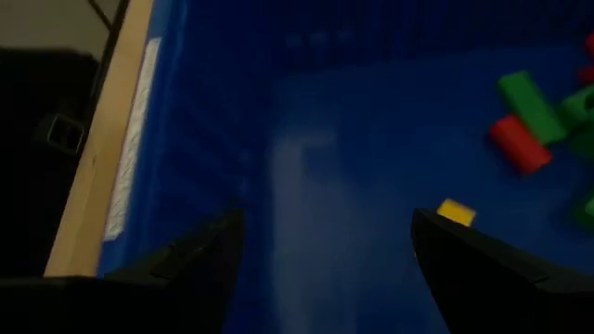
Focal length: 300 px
> For a loop over y counting down from height-1 in top-left-origin pixel coordinates, which is reached first, the red block near (529, 156) or the yellow block near (452, 210)?
the yellow block
> If you push the yellow block near (452, 210) toward the centre of the photo, on which side of it are you, right or left?
right
> If you rotated this photo by 180 degrees, would the long green block near (529, 105) be the lower of the two, compared with the yellow block near (452, 210)?
yes
> Reading the photo as a north-up map, which of the long green block near (529, 105) or the red block near (529, 156) would you reach first when walking in from its southern edge?
the red block
> Would a gripper nudging the red block near (529, 156) straight to the image's vertical midline push it right or left?
left
